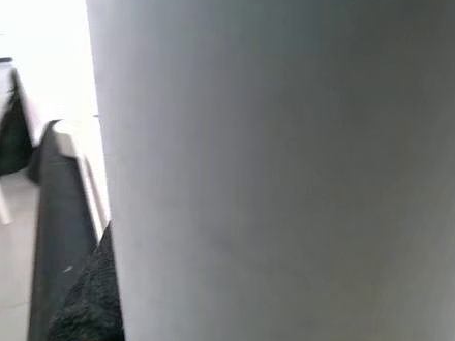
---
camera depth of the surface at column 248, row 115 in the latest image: 0.050 m
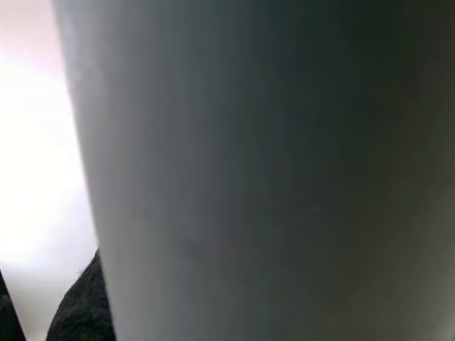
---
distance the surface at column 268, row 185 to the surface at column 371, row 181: 0.012 m
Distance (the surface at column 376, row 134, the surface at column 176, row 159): 0.023 m
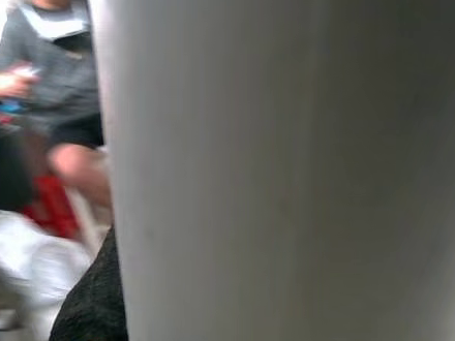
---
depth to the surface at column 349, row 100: 0.045 m
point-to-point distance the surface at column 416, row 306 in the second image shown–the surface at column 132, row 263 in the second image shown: 0.040 m
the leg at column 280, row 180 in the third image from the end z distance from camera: 0.052 m
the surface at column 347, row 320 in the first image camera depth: 0.058 m
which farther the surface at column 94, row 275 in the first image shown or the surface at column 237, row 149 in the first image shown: The surface at column 94, row 275 in the first image shown
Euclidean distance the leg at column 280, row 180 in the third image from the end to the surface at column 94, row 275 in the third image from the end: 0.041 m
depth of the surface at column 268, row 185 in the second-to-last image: 0.048 m
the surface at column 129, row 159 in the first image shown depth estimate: 0.060 m
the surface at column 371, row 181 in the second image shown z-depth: 0.048 m
